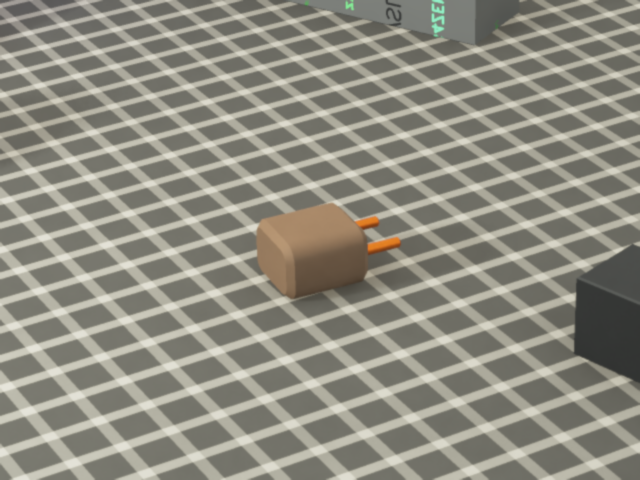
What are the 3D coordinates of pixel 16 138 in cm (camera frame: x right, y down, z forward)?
(-13.4, -4.5, 102.4)

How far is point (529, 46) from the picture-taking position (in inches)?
43.14

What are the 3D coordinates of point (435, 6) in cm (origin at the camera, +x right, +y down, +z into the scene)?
(5.5, -11.1, 110.0)

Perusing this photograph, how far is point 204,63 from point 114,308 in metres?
0.223

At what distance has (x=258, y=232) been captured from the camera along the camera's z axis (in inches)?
35.64

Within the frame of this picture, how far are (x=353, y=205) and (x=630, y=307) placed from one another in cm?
17.0

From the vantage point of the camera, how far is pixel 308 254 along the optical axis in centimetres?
88.6

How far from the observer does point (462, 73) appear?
3.516 feet

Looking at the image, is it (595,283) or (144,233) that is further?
(144,233)

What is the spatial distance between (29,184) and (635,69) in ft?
0.943

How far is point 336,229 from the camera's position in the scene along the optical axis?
894mm

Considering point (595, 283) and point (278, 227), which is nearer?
point (595, 283)

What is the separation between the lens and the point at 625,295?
82.9cm

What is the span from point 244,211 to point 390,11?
7.67 inches

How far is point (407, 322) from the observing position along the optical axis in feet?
2.889

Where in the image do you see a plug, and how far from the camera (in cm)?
(316, 249), 88.7 cm

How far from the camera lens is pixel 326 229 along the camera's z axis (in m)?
0.895

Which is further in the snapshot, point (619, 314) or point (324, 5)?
point (324, 5)
